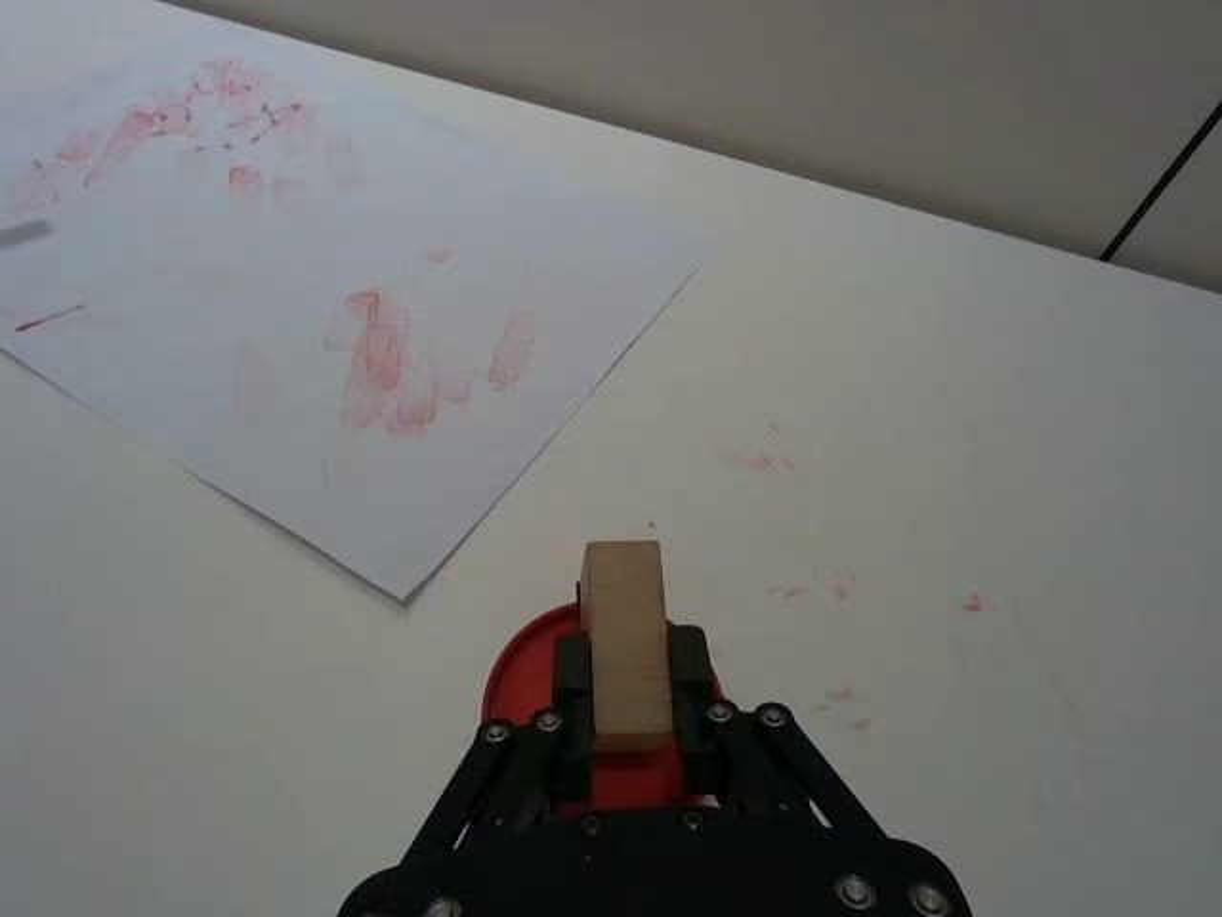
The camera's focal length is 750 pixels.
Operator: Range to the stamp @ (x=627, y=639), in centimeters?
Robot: Roughly 16.5 cm from the viewpoint.
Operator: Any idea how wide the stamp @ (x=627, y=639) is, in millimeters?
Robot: I'd say 17 mm.
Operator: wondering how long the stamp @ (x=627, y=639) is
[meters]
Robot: Maybe 0.046 m.
